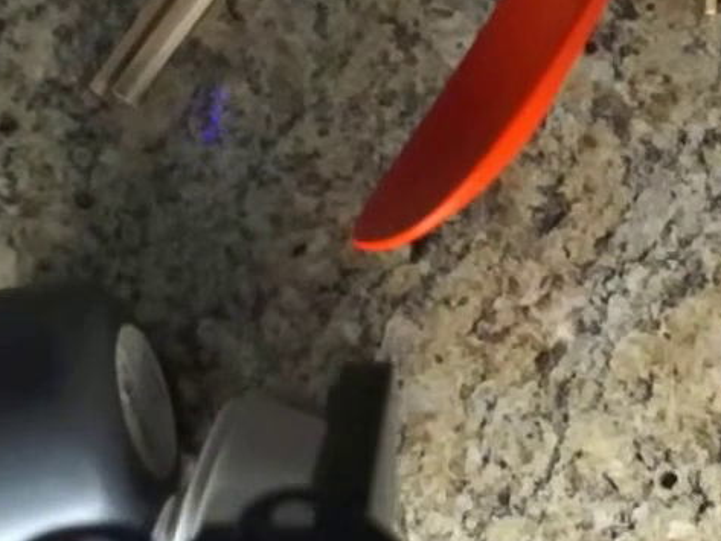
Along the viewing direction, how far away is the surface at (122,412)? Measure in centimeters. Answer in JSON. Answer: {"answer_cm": 28.2}
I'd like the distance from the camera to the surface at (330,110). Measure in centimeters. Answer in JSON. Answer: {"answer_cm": 34.0}
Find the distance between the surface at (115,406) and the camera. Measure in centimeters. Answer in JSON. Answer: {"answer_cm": 27.9}
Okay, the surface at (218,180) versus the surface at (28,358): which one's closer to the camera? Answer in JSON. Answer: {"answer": "surface at (28,358)"}
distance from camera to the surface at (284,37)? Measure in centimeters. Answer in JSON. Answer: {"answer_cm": 34.7}
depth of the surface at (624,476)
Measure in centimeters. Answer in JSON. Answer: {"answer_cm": 30.3}
